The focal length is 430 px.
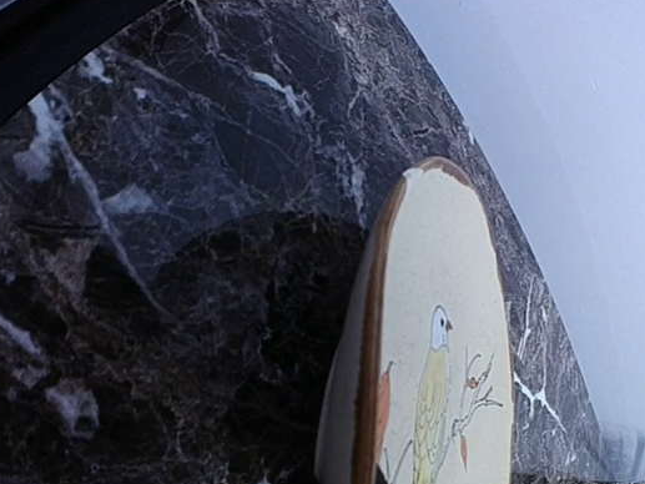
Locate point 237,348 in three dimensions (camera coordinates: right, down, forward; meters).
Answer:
(-0.026, 0.032, 0.127)

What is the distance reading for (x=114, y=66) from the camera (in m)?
0.109

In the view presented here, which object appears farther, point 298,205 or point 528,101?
point 528,101

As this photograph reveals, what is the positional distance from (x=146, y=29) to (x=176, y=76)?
1.9 cm

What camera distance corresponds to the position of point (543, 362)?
30.7cm

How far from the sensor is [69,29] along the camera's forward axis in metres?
0.100

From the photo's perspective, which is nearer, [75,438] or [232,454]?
[75,438]

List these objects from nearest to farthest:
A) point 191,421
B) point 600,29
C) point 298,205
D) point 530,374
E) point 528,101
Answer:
1. point 191,421
2. point 298,205
3. point 600,29
4. point 528,101
5. point 530,374

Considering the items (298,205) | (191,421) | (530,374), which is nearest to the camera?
(191,421)

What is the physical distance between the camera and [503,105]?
0.879 feet

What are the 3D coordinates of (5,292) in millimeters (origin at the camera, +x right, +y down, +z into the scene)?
(-76, 12, 83)

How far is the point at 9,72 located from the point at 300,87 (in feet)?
0.344

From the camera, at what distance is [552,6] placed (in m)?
0.201

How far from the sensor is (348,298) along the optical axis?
0.162m

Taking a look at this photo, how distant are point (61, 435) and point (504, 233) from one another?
273 millimetres

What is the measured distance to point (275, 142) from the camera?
0.147m

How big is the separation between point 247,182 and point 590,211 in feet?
0.927

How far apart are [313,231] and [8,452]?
0.396ft

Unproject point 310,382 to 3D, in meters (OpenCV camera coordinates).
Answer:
(-0.004, 0.049, 0.143)

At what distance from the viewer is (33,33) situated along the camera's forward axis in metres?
0.092

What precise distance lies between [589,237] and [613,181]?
0.208ft

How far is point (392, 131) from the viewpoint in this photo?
0.197m

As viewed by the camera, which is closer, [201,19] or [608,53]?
[201,19]
